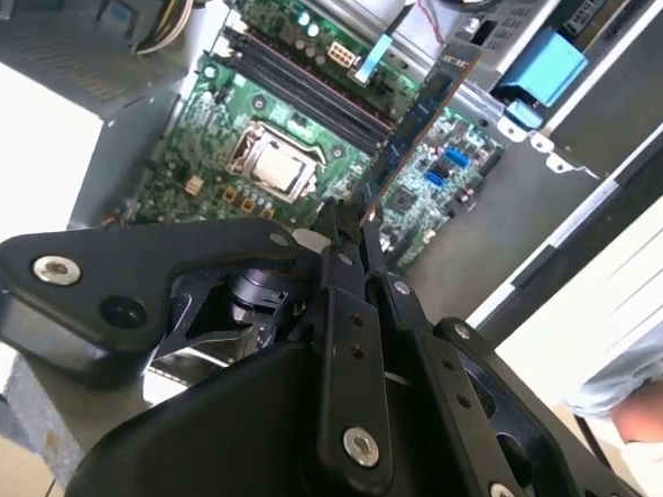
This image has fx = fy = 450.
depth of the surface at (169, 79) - 320 mm.
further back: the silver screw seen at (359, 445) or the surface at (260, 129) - The surface at (260, 129).
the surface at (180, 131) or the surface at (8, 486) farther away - The surface at (8, 486).
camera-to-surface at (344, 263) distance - 124 mm.
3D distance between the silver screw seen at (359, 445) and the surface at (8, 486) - 2490 mm.
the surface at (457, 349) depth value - 106 mm.
